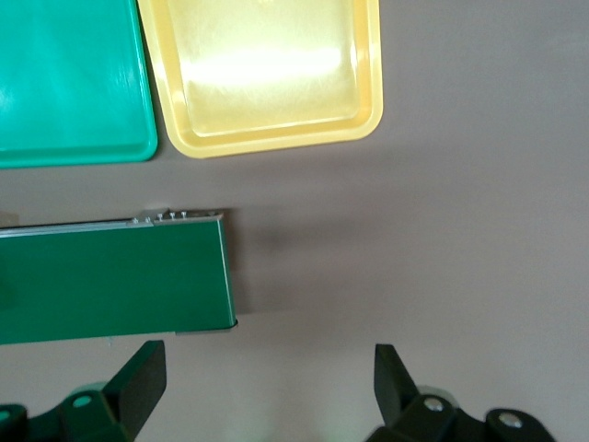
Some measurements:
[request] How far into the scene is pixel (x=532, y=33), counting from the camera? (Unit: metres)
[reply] 0.434
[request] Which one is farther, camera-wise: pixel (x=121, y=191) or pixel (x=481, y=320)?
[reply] pixel (x=481, y=320)
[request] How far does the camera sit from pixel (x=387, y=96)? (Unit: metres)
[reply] 0.452
